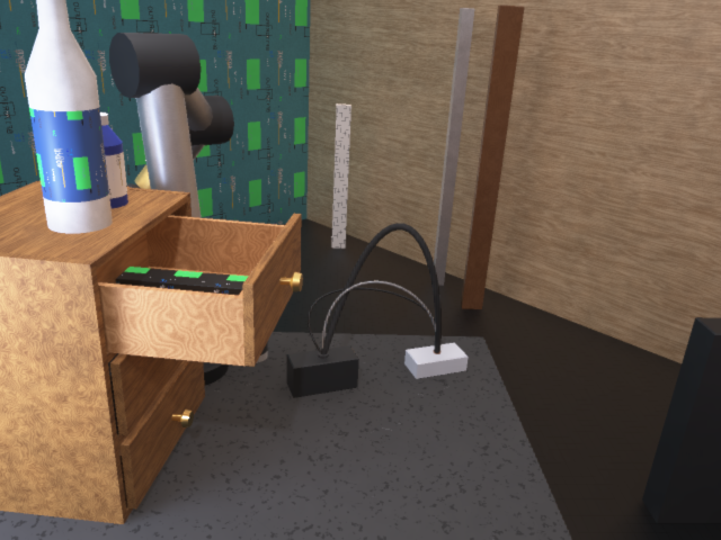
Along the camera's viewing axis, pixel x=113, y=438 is 790 mm out.
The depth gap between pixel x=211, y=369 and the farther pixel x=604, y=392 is 1552 mm.
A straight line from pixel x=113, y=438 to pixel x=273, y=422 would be 320 mm long.
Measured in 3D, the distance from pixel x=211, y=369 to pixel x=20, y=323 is 445 mm.
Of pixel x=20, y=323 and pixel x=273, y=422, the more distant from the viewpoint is pixel x=273, y=422.
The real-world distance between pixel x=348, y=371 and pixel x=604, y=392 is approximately 1939 mm.
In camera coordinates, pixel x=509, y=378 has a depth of 2767 mm.
